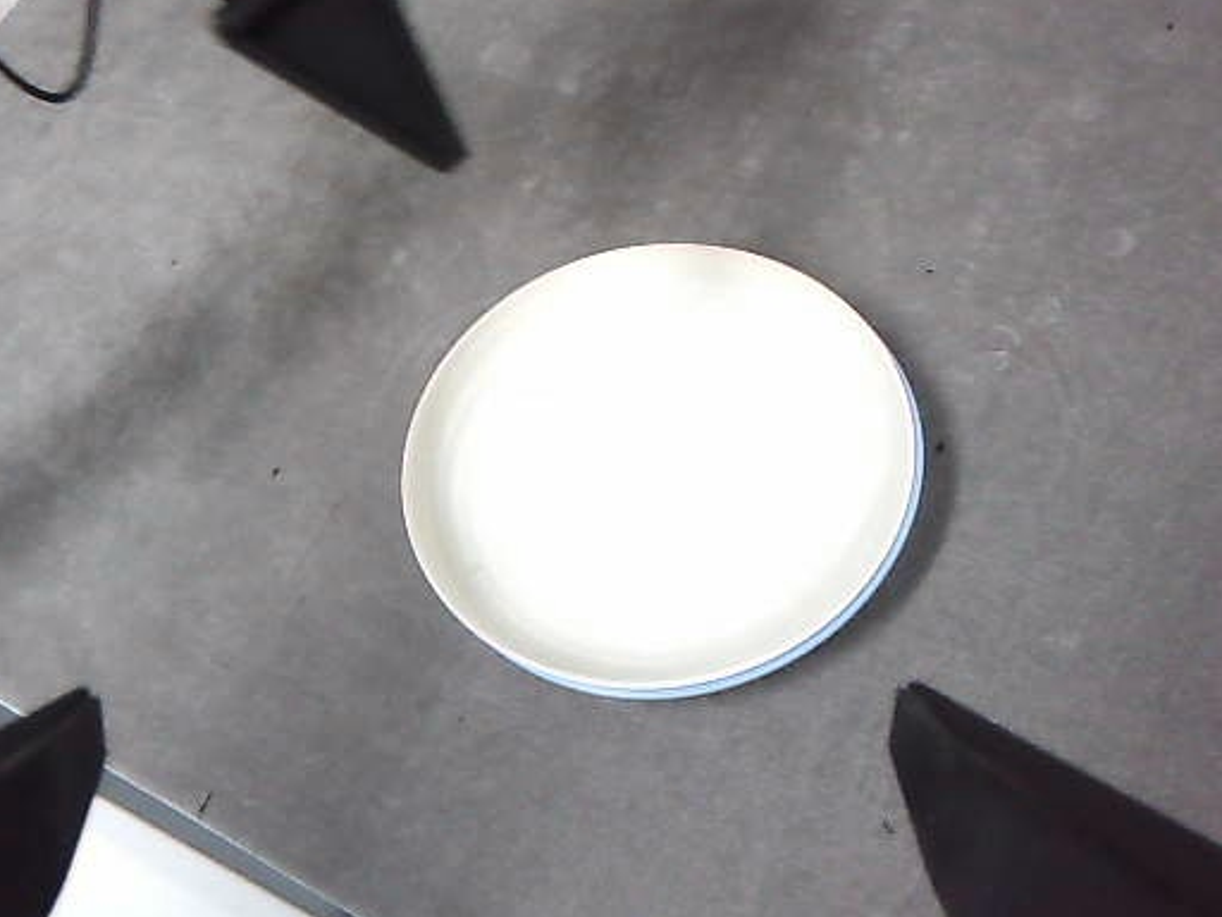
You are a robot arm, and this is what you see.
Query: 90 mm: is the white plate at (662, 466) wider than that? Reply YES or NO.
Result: YES.
